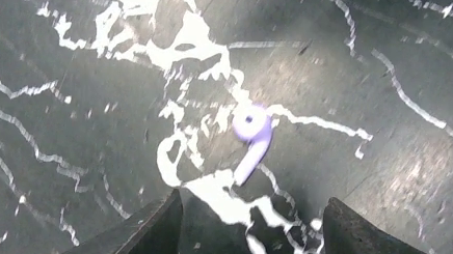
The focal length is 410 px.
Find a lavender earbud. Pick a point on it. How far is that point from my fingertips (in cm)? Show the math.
Where the fingertips would meet: at (250, 206), depth: about 14.9 cm
Lavender earbud: at (252, 122), depth: about 17.3 cm
Forward = object depth - fingertip depth = 17.3 - 14.9 = 2.4 cm
Right of the fingertips: about 0.1 cm
Down from the fingertips: about -3.2 cm
Straight-line distance = sqrt(forward^2 + right^2 + down^2) = sqrt(2.4^2 + 0.1^2 + (-3.2)^2) = 4.0 cm
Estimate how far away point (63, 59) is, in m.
0.178
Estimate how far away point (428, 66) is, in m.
0.173
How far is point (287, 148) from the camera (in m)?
0.173
